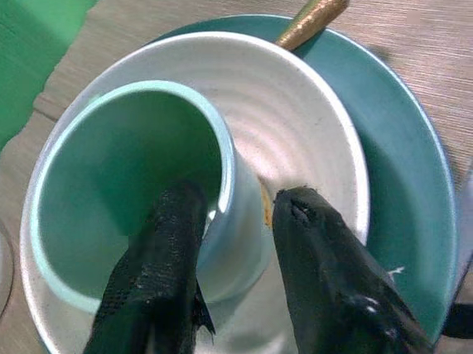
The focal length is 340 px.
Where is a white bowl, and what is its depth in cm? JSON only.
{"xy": [307, 136], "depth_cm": 14.5}
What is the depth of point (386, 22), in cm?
20.3
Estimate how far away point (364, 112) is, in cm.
16.6
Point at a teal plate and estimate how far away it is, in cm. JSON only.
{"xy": [407, 185], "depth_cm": 14.8}
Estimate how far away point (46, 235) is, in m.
0.118
